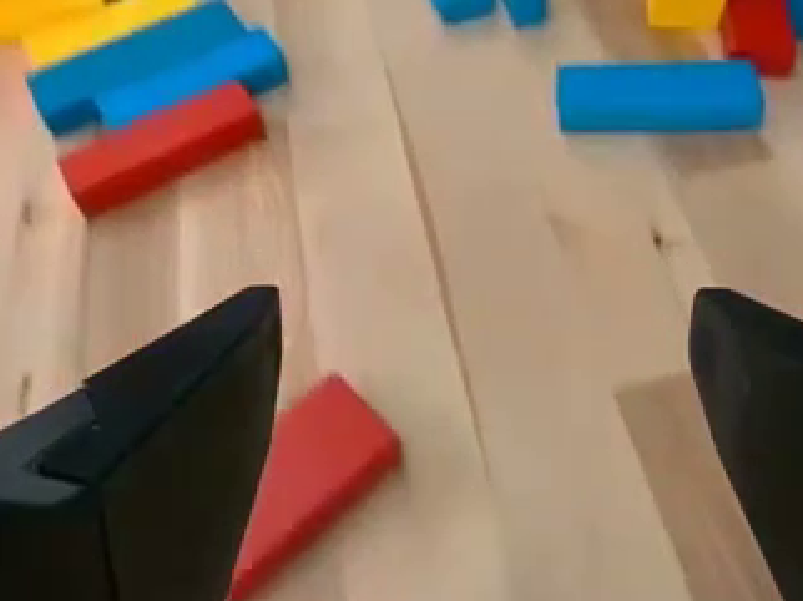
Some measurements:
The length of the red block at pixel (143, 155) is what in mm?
75

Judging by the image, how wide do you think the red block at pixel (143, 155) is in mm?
26

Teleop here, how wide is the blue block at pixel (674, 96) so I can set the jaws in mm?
27

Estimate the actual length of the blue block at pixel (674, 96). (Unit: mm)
75

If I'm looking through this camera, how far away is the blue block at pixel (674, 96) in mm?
302

